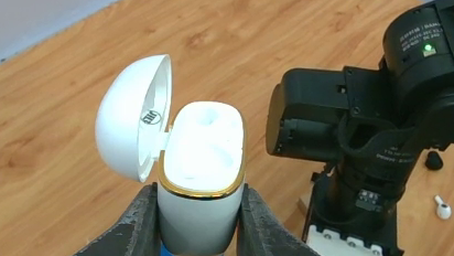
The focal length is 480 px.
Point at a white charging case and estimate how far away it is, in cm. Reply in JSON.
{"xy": [194, 149], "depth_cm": 12.5}
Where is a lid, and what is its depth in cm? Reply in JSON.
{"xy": [132, 116], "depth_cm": 11.4}
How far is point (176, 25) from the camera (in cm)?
73.3
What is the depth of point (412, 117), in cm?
31.2
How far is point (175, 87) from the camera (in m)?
0.654
